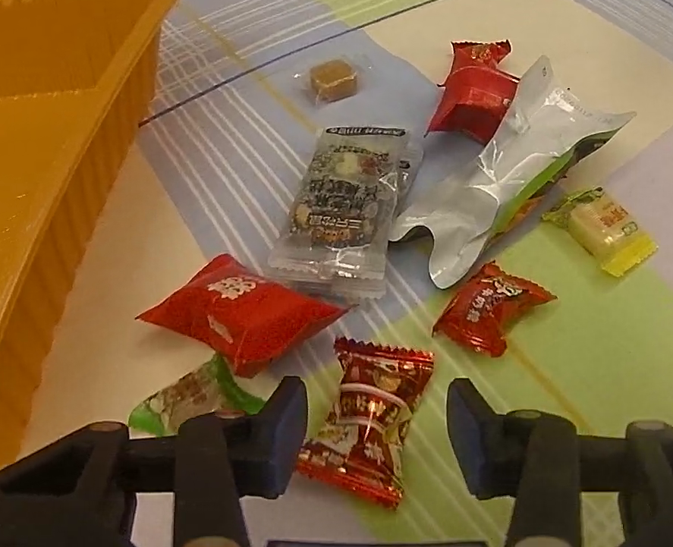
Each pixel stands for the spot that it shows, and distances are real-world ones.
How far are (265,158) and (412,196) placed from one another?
0.072 meters

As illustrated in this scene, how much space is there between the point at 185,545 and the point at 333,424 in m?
0.111

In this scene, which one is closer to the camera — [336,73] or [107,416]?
[107,416]

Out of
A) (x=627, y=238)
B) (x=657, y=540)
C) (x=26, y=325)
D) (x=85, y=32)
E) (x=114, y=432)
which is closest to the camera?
(x=657, y=540)

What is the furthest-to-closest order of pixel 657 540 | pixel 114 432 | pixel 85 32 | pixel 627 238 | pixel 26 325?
pixel 85 32, pixel 627 238, pixel 26 325, pixel 114 432, pixel 657 540

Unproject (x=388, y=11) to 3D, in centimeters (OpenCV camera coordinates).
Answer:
(3.0, -16.4, 32.7)

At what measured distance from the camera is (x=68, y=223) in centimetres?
20.2

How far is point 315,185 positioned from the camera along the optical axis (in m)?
0.219

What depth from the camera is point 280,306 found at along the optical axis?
0.182 meters

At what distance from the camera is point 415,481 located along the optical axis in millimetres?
170

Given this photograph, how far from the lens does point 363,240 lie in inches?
7.94

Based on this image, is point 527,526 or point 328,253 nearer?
point 527,526

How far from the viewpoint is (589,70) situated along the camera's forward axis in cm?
28.2

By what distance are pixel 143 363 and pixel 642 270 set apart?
0.653 ft

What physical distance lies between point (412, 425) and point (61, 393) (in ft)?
0.432

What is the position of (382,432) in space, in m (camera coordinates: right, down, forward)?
(0.014, 0.049, 0.168)

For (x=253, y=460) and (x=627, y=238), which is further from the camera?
(x=627, y=238)

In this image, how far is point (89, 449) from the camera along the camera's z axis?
87 mm

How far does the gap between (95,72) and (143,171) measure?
0.084 metres

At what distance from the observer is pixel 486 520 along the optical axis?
16.0cm

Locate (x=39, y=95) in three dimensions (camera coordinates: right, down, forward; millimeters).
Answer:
(-184, -106, 302)

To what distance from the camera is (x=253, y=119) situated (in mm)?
277
